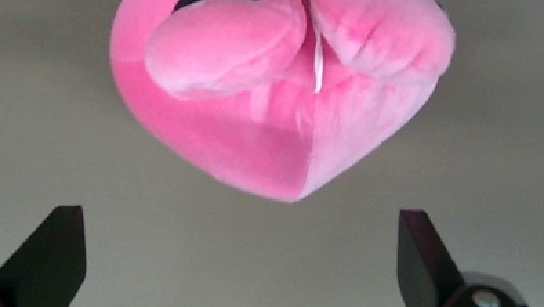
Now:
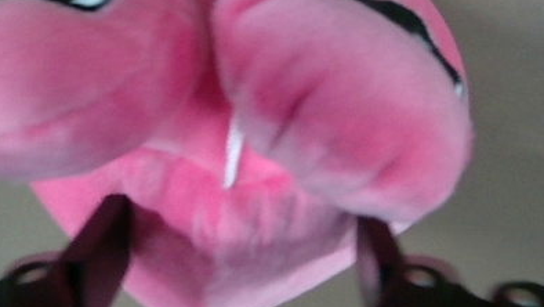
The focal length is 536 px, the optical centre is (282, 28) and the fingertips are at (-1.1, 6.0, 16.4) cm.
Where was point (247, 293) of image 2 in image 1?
[332, 157]
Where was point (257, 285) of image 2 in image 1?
[338, 152]
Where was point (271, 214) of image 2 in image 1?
[343, 104]
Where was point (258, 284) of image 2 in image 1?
[339, 151]
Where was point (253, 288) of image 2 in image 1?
[336, 154]
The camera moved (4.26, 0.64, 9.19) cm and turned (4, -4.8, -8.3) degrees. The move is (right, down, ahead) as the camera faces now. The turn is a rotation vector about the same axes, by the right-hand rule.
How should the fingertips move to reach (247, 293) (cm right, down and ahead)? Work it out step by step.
In image 1: (332, 157)
Lens distortion: small
With the camera's turn undone = (332, 157) rotated by (-4, 4.8, 8.3) degrees = (356, 208)
Disparity in x = 356 − 247 = 109 px
Pixels from centre = 356 − 282 = 74 px
Depth = (focal length × move right − pixels from centre × move ahead) / disparity = (536 × 4.26 − 74 × 9.19) / 109 = (2283.36 − 680.06) / 109 = 1603.3 / 109 = 14.7 cm
Right of the camera = (x − centre x) × depth / focal length = (247 − 282) × 14.7 / 536 = -1.0 cm
Down from the camera = (y − centre y) × depth / focal length = (293 − 28) × 14.7 / 536 = 7.3 cm
Offset = (right, down, depth) − fingertips = (-1.0, 7.3, 14.7) − (-1.1, 6.0, 16.4) = (0.1, 1.3, -1.7) cm
If I closed now, would that point be between the fingertips? maybe
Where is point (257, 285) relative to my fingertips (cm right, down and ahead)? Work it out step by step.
In image 1: (338, 152)
Lens distortion: small
With the camera's turn undone = (338, 152) rotated by (-4, 4.8, 8.3) degrees = (363, 204)
Disparity in x = 363 − 257 = 106 px
Pixels from centre = 363 − 282 = 81 px
Depth = (focal length × move right − pixels from centre × move ahead) / disparity = (536 × 4.26 − 81 × 9.19) / 106 = (2283.36 − 744.39) / 106 = 1538.97 / 106 = 14.5 cm
Right of the camera = (x − centre x) × depth / focal length = (257 − 282) × 14.5 / 536 = -0.7 cm
Down from the camera = (y − centre y) × depth / focal length = (285 − 28) × 14.5 / 536 = 7.0 cm
Offset = (right, down, depth) − fingertips = (-0.7, 7.0, 14.5) − (-1.1, 6.0, 16.4) = (0.4, 1.0, -1.9) cm
If I closed now, would that point be between the fingertips? yes
